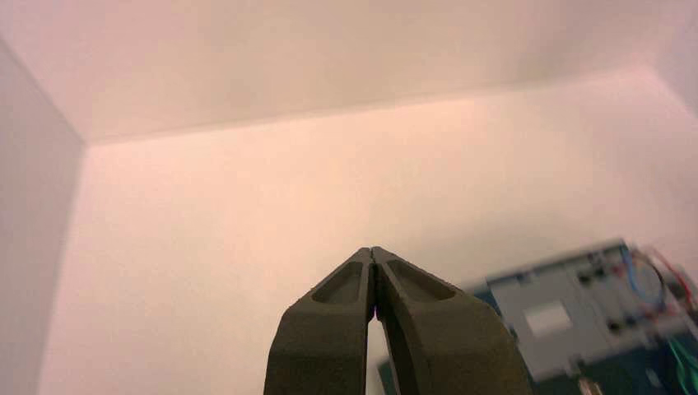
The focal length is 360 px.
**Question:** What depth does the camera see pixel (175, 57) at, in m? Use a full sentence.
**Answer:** From the lens, pixel (175, 57) is about 0.500 meters away.

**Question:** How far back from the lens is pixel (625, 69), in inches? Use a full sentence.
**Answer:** The distance from the camera to pixel (625, 69) is 29.3 inches.

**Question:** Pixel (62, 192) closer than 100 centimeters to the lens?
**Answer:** Yep.

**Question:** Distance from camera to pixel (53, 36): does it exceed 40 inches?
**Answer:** Nope.

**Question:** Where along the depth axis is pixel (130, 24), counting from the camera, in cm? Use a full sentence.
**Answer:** From the lens, pixel (130, 24) is about 44.9 centimeters away.

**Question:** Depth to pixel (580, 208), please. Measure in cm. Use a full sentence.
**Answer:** Measured from the camera, pixel (580, 208) is 56.3 centimeters away.

